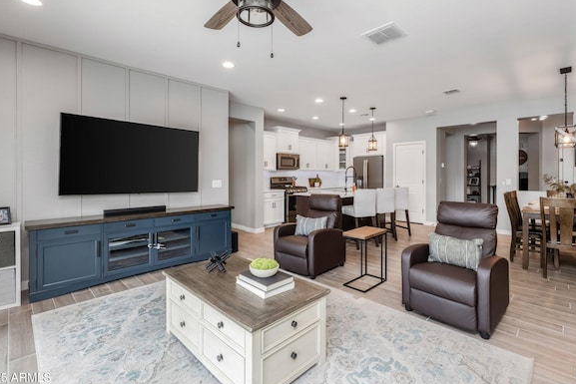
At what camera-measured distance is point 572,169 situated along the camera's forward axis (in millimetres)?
5151

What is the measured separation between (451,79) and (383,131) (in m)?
3.99

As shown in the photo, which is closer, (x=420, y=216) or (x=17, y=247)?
(x=17, y=247)

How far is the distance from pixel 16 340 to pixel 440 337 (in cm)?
339

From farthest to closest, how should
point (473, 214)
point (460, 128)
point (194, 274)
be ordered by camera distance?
point (460, 128), point (473, 214), point (194, 274)

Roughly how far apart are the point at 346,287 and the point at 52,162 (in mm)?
3766

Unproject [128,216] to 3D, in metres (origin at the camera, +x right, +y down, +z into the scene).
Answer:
(-1.97, 0.30, 3.65)

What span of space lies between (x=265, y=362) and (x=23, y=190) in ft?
11.3

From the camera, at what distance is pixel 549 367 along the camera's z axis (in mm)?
1920

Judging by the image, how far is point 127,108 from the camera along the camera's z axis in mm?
4024

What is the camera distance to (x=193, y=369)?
6.55 ft

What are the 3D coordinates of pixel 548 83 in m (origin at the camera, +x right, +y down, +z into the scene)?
(4.15, -1.73, 4.37)

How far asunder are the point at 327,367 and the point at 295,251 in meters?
1.76

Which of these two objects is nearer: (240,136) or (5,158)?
(5,158)

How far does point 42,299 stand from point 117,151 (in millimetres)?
1832

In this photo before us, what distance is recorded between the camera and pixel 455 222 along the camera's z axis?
9.72 ft

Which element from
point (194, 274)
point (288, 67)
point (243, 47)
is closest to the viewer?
point (194, 274)

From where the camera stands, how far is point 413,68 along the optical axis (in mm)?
3896

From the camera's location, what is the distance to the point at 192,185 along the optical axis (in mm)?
4610

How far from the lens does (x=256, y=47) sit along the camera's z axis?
10.9ft

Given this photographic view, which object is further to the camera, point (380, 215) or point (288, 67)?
point (380, 215)

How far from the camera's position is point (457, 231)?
2.92m

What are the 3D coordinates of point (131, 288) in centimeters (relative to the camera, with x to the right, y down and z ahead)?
(-179, 111, 341)
